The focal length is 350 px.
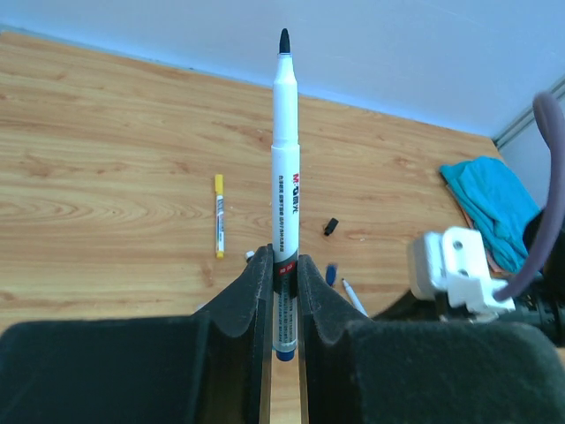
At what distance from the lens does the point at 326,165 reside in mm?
648

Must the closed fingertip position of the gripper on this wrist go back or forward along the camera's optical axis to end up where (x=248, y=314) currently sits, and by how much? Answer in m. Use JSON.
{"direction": "back", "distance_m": 0.068}

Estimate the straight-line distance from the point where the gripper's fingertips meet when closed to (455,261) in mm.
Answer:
131

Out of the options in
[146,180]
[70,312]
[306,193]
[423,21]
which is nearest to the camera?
[70,312]

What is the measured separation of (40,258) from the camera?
39.0 centimetres

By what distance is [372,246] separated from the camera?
1.894 ft

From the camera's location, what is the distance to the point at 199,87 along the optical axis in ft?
2.114

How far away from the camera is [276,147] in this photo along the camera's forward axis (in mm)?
116

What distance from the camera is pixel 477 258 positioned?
0.739 feet

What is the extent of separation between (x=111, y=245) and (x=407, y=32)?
661mm

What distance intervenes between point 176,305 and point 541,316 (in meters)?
0.362

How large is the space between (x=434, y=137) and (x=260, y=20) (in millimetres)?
496

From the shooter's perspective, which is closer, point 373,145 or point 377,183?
point 377,183

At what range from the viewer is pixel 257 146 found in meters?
0.613

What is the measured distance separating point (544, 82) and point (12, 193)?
1.094 meters

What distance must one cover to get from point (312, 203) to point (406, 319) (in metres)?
0.298

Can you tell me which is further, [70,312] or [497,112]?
[497,112]

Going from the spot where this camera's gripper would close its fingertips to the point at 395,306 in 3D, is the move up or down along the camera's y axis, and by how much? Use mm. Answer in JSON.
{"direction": "down", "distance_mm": 69}

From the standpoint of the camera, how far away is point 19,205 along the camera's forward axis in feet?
1.357

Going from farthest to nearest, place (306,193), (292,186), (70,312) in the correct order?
(306,193) → (70,312) → (292,186)

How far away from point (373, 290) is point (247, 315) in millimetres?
479

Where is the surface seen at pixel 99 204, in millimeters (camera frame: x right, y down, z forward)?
(-248, -14, 450)

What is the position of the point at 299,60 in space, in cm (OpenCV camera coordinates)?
(2.4, -31.6, 70.2)

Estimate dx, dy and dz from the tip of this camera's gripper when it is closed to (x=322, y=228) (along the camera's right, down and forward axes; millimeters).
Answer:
(57, 3, 412)

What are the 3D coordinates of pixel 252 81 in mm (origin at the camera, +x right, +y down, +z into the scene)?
(-75, -279, 720)

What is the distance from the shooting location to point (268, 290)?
11.1 centimetres
